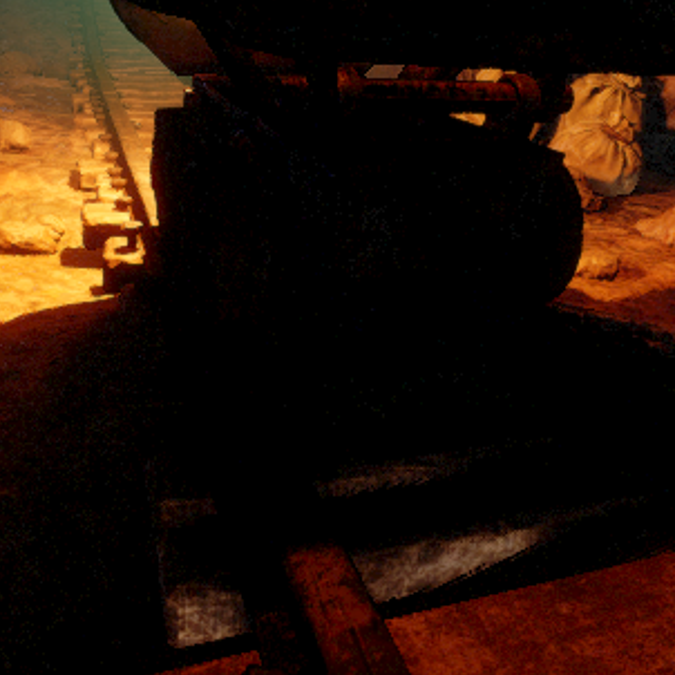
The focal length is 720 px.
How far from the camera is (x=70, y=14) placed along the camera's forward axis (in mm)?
7617

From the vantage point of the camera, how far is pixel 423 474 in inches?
50.9

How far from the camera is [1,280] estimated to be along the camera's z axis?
216 centimetres

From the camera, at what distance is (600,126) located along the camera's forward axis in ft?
12.6

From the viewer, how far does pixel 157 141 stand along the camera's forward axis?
1941 mm

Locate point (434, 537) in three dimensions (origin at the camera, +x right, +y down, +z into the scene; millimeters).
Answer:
(145, 292, 1103)

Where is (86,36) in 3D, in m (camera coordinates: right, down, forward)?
(-2.54, -3.06, 6.94)

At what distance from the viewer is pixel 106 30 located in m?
7.35

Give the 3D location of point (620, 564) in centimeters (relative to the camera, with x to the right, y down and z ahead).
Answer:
(44, 34, 114)

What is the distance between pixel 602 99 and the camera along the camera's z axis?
4.10 metres

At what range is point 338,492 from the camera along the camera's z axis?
1243 mm

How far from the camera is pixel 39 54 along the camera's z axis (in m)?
6.74

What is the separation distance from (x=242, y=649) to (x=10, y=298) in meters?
1.32
